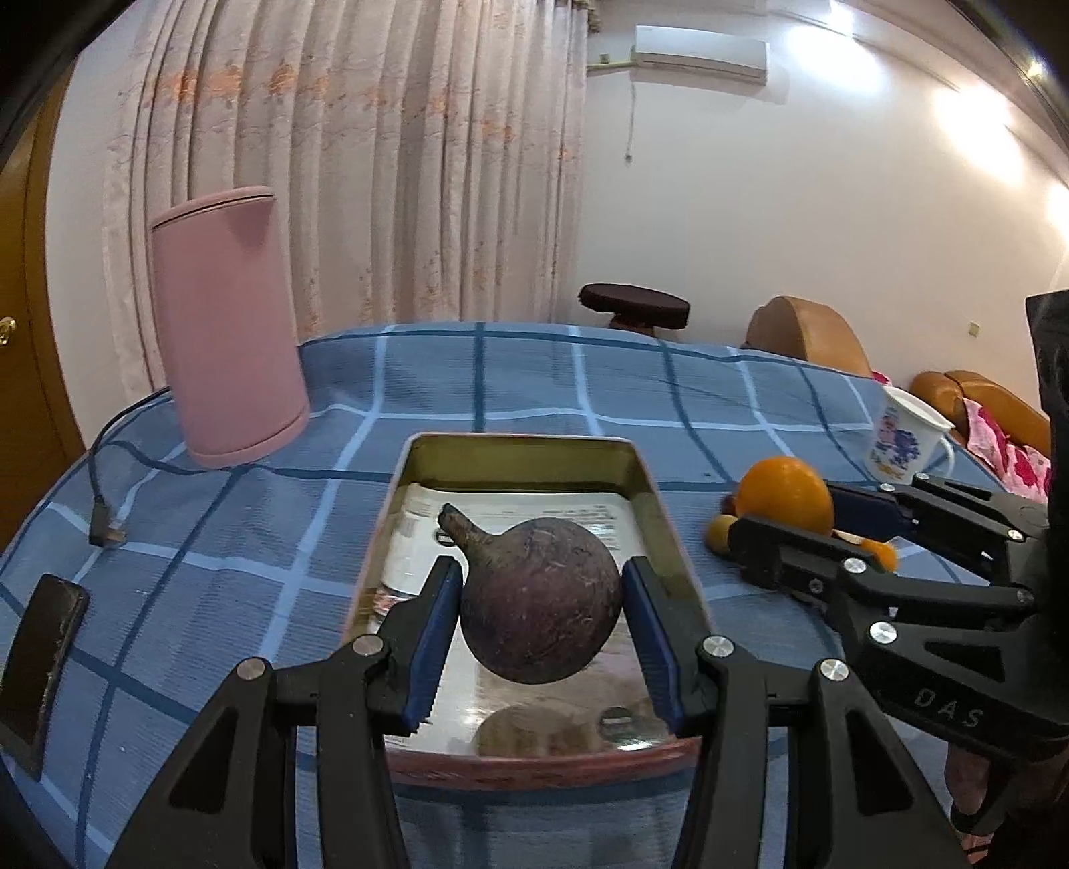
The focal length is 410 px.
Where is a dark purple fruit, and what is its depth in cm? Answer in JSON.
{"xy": [542, 602], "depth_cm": 9.4}
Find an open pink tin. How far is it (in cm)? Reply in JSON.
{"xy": [659, 509], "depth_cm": 21.3}
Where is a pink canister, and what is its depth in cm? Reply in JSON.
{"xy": [228, 328], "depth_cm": 23.8}
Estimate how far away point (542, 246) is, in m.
2.026
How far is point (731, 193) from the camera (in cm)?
185.8
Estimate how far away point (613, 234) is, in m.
2.267
